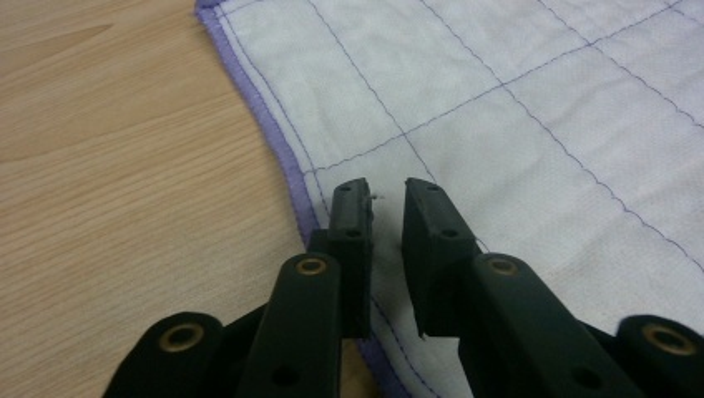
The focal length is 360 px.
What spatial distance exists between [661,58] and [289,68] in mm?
149

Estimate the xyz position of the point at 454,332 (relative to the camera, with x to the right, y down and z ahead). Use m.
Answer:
(0.022, 0.028, 0.076)

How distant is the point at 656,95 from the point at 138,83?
202 millimetres

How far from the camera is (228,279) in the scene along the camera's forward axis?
4.26 inches

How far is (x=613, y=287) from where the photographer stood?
104 millimetres

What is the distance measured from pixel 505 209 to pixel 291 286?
8.1 cm

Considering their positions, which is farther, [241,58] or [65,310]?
[241,58]

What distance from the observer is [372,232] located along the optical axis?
0.102m

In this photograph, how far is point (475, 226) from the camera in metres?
0.114

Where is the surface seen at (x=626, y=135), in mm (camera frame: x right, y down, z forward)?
(98, -23, 128)

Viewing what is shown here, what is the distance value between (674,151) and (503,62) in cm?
6.7

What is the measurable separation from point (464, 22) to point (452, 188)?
0.274ft

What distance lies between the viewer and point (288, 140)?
5.14 inches

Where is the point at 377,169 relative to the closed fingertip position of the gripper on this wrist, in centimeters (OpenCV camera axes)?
(-0.1, -1.8, 1.1)

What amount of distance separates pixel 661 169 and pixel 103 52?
8.69 inches

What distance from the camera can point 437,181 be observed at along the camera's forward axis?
12.2cm

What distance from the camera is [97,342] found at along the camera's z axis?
0.101 m

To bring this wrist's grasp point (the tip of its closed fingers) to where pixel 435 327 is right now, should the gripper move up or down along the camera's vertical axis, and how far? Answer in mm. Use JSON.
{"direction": "down", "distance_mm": 20}

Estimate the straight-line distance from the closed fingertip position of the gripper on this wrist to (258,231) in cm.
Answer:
4.0

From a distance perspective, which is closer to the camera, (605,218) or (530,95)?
(605,218)

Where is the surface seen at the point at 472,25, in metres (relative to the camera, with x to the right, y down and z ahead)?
(0.052, -0.075, 0.155)

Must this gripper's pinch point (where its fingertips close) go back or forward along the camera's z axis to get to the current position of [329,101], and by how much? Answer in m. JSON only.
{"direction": "forward", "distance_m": 0.024}

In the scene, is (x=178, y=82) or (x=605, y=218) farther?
(x=178, y=82)

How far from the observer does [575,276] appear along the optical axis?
0.106 meters

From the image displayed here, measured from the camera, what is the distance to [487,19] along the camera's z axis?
15.7 cm
